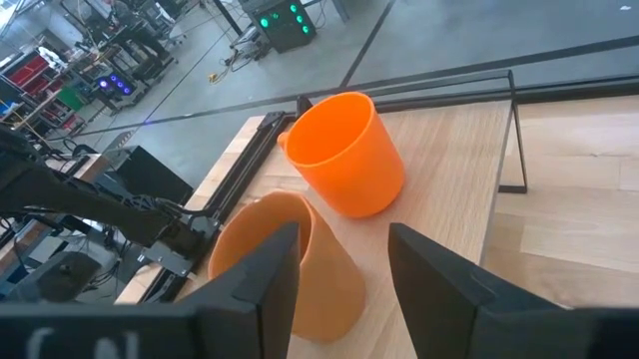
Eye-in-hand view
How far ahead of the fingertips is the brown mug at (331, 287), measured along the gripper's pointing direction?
~8.3 cm
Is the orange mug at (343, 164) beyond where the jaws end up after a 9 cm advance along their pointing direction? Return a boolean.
true
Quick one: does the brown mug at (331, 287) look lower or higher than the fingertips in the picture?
lower
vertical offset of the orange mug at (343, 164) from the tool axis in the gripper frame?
2.3 cm down
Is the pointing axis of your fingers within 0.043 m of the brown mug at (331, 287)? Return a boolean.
false
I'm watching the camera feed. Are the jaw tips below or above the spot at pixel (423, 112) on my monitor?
below
